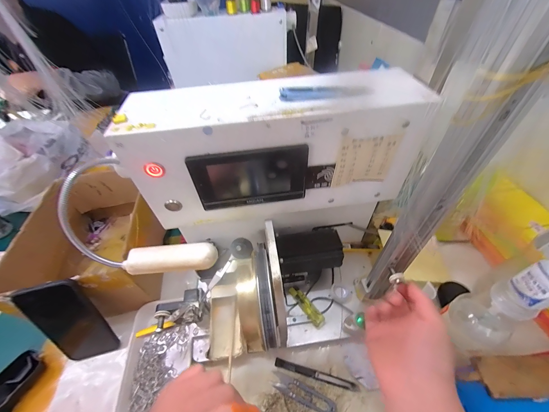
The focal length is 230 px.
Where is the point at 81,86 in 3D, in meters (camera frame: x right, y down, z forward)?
(-0.831, -0.517, 1.010)

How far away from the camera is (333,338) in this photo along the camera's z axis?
0.378 metres

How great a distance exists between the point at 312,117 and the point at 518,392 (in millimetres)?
433

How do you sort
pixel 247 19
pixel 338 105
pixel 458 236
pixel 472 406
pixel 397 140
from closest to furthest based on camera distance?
1. pixel 338 105
2. pixel 397 140
3. pixel 472 406
4. pixel 458 236
5. pixel 247 19

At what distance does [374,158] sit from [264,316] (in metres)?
0.221

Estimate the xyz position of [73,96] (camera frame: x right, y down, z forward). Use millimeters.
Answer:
(-854, -468, 998)

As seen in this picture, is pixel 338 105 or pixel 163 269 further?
pixel 338 105

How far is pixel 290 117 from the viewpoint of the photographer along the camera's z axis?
230 millimetres

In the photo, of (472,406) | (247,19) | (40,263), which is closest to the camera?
(472,406)

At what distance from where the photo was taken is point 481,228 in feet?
1.505

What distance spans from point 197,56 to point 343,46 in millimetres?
861

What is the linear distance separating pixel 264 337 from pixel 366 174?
22.7cm

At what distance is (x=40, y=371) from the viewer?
372 millimetres

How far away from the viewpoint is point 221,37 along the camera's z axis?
0.662 meters

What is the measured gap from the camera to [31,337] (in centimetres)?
41.4

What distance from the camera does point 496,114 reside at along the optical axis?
0.166m

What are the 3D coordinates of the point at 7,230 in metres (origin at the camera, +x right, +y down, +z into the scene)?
(-0.629, 0.058, 0.552)

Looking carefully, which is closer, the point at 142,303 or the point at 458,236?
the point at 142,303

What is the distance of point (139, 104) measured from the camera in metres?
0.270

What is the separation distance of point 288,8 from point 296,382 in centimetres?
89.2

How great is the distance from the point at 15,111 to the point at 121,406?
44.90 inches

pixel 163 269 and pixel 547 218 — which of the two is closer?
pixel 163 269

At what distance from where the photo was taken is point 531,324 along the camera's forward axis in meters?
0.384
